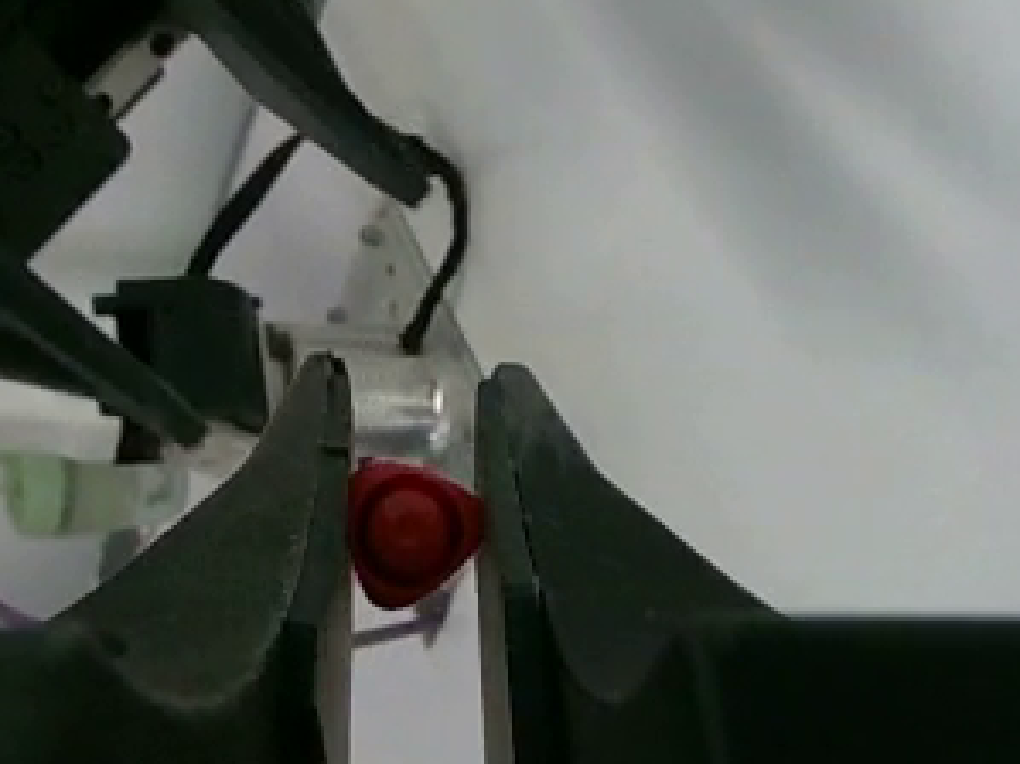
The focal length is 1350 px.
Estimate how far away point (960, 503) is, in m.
0.390
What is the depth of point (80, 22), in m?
0.282
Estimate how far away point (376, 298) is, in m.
0.720
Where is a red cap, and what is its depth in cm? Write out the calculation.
Pixel: (411, 520)
Opposite edges: (416, 468), (416, 598)
Size in pixels = 598 - 468 = 130 px
Real size ≈ 1.2 cm
Distance = focal length × real size / size in pixels = 1350 × 1.2 / 130 = 12.5 cm
